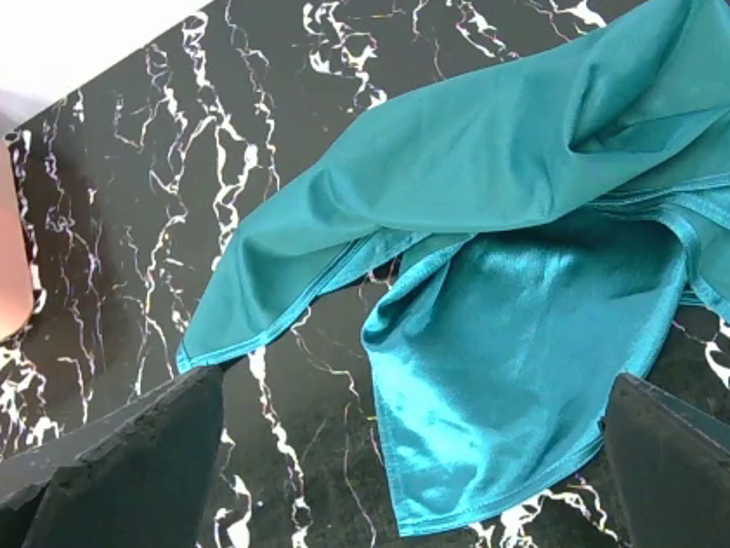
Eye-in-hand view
1. Operator question: is the bright green cloth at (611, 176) on the right of the gripper? (yes/no)
Yes.
2. What is the forward (approach-axis) distance from the jaw tips to the bright green cloth?
0.190 m.
